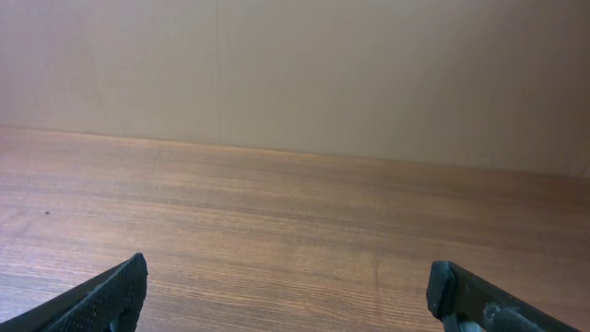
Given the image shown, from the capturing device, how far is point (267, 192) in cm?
48.8

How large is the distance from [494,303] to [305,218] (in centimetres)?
36.6

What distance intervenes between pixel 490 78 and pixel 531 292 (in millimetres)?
377

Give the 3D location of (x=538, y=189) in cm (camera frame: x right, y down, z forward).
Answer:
(45.1, 4.4, 54.0)

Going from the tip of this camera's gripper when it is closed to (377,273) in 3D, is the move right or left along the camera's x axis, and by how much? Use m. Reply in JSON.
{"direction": "right", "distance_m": 0.098}

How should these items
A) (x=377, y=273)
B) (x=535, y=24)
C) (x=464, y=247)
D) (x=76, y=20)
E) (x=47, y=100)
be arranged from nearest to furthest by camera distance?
(x=377, y=273) → (x=464, y=247) → (x=535, y=24) → (x=76, y=20) → (x=47, y=100)

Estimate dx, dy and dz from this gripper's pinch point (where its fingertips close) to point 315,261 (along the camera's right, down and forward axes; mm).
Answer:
(29, 79, 261)

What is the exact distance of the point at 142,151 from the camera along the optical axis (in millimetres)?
604

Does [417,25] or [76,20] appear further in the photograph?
[76,20]

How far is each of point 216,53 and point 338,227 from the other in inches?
15.73

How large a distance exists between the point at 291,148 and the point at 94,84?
0.440 meters

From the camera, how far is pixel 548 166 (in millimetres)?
593

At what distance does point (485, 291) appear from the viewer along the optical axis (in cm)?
7.2

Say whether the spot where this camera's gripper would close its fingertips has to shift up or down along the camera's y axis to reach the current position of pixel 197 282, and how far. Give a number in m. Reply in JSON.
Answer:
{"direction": "down", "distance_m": 0.090}

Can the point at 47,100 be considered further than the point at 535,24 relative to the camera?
Yes

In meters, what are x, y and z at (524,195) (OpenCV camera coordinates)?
(0.406, 0.053, 0.517)

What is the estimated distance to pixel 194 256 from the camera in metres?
0.352

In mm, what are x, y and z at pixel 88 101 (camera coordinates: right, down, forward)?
(-446, -139, 648)

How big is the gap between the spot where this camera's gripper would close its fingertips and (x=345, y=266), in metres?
0.274

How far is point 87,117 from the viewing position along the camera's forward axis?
66.4 cm

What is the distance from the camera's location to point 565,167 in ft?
1.933

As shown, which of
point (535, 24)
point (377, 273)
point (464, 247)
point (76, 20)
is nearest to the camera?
point (377, 273)

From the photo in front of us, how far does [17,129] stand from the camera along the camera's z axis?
26.78 inches

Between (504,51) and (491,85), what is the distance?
59mm

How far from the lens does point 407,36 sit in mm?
523

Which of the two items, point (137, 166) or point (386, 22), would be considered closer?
point (386, 22)

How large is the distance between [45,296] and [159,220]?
0.464 ft
